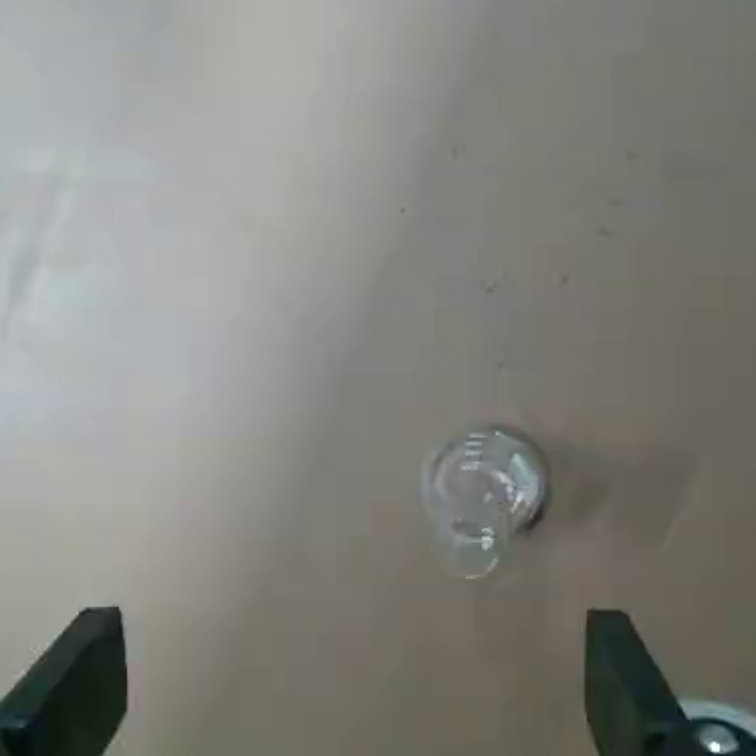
Projected onto the approach axis, the distance from the fingertips to the flask comes to 0.412 m.
To line up with the flask, the gripper must shift right.
